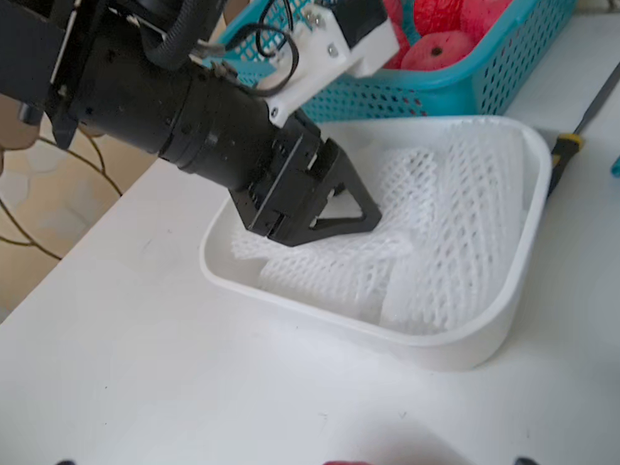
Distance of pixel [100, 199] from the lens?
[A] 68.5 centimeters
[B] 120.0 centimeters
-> [A]
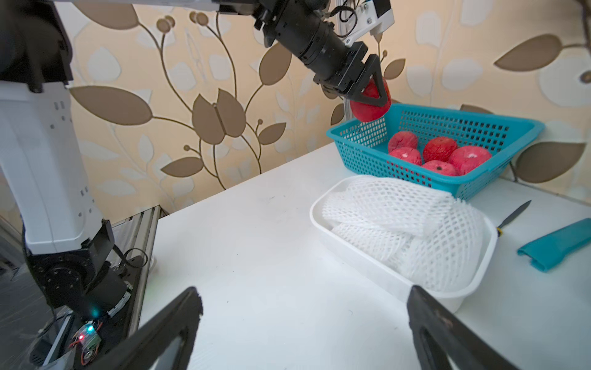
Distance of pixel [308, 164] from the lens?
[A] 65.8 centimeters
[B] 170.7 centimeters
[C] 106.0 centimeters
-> [A]
